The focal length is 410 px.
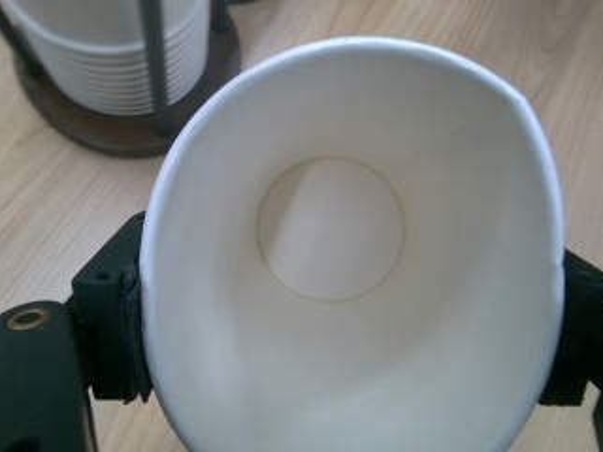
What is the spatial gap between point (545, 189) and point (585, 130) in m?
0.24

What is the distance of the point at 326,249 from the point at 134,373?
87mm

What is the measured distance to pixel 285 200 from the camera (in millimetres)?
142

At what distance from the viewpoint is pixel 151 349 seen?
0.227 ft

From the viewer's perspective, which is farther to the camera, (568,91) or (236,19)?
(568,91)

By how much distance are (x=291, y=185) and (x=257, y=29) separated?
0.431ft

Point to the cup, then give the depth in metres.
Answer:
[349,255], 0.143 metres

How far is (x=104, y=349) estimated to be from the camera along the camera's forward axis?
0.07 meters

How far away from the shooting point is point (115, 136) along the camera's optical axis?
7.23 inches

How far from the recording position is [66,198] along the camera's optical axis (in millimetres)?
184

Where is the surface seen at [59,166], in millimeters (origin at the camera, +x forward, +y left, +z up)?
(186, 115, 28)

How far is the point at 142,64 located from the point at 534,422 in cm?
24.9

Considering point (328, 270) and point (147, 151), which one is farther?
point (147, 151)

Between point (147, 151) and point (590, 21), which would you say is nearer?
point (147, 151)

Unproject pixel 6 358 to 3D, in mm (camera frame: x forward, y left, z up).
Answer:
(53, 40, -18)

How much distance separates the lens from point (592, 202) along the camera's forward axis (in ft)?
0.83

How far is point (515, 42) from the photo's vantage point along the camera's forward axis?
267 millimetres

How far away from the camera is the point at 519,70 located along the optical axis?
0.862ft
